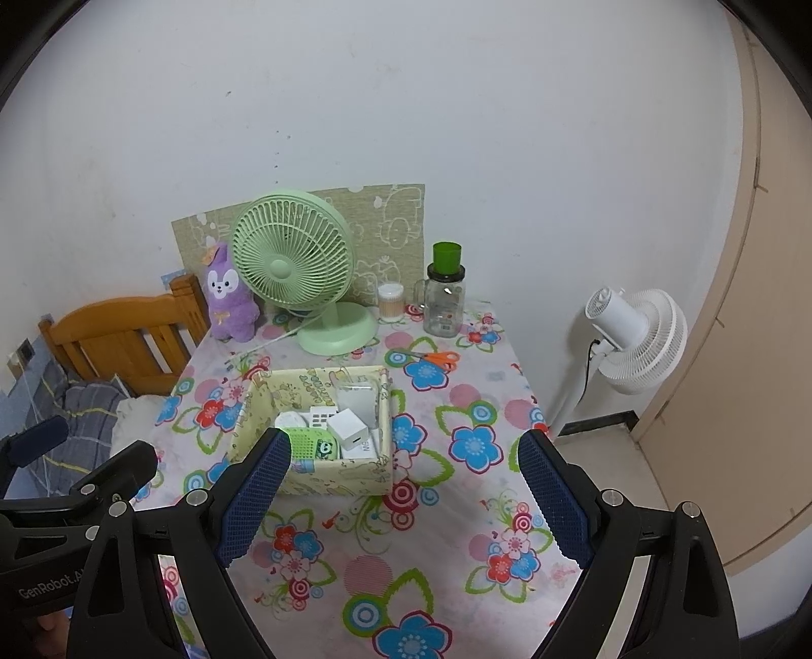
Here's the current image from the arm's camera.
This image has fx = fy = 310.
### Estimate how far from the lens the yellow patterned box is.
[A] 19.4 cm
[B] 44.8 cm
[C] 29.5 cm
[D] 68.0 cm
[B]

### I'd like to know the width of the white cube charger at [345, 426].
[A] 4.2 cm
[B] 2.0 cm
[A]

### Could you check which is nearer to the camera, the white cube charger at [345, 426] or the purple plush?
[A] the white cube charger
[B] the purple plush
[A]

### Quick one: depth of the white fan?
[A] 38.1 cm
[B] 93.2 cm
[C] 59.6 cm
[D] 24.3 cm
[C]

